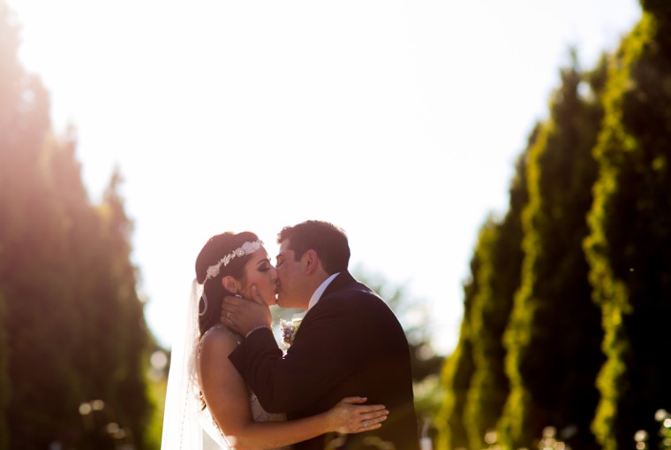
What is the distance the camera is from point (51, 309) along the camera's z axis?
11174 millimetres

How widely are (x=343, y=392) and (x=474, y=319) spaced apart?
35.9ft

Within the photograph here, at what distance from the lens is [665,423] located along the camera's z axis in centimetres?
731

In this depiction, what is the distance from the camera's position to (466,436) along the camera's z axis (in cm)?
1566

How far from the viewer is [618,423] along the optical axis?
848 cm

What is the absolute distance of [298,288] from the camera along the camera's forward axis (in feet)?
14.8

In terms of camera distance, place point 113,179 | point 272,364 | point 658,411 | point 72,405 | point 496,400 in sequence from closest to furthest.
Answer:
point 272,364 < point 658,411 < point 72,405 < point 496,400 < point 113,179

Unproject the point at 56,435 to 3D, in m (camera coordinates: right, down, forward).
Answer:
(-3.58, 2.70, 10.94)

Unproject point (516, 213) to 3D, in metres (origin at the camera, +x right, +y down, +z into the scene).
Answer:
(2.96, -0.19, 14.17)

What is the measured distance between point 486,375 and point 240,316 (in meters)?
9.99

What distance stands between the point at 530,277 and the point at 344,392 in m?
7.60

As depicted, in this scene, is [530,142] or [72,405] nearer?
[72,405]

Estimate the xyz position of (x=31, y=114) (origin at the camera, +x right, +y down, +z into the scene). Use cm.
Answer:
(-429, -156, 1199)

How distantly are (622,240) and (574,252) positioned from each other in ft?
7.42

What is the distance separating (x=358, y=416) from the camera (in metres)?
4.09

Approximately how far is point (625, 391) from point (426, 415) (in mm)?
18760

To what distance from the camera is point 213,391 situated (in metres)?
4.30

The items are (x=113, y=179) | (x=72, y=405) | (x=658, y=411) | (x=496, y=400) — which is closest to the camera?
(x=658, y=411)

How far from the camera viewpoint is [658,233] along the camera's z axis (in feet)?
27.0

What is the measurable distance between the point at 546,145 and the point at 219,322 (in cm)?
822

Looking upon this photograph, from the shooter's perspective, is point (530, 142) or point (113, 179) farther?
point (113, 179)

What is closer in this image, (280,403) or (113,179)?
(280,403)

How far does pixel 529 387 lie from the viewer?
1126 cm
